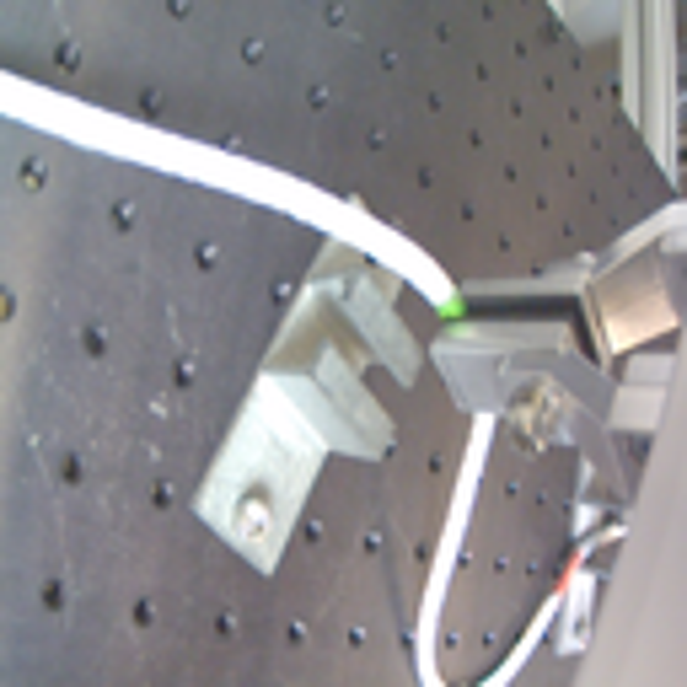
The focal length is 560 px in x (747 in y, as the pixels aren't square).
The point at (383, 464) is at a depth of 7.2 inches.
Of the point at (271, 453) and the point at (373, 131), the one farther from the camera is the point at (373, 131).
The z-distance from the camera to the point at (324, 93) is 6.7 inches.
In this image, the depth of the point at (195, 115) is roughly 5.7 inches.
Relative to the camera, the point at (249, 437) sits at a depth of 6.0 inches.
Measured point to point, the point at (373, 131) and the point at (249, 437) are 3.4 inches apart.
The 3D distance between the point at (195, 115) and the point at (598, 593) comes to 10.5 inches.
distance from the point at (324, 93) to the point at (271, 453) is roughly 3.3 inches
